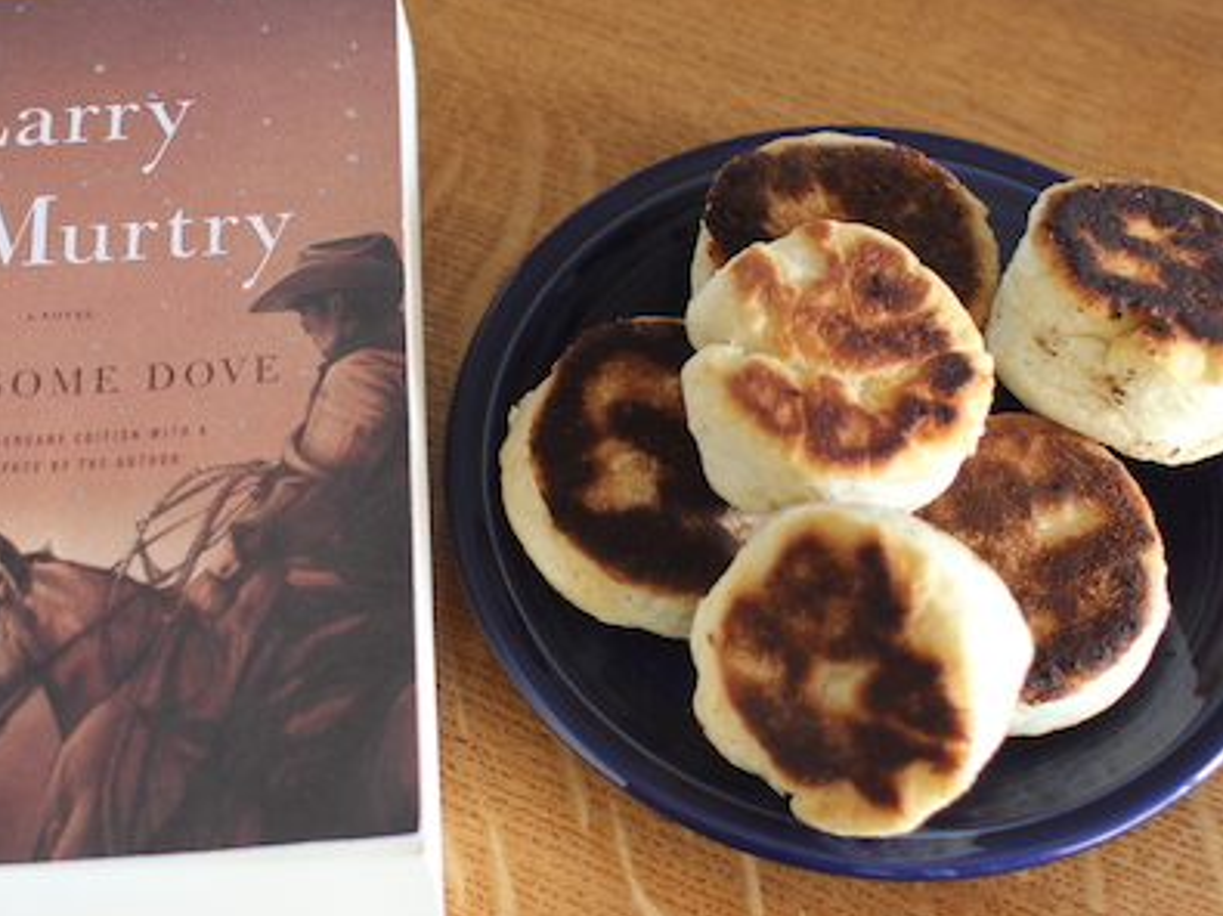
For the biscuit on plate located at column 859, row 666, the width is 61 millimetres.
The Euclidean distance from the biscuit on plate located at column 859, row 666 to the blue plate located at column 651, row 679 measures 53 millimetres.
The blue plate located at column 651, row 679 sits 478 millimetres from the camera.
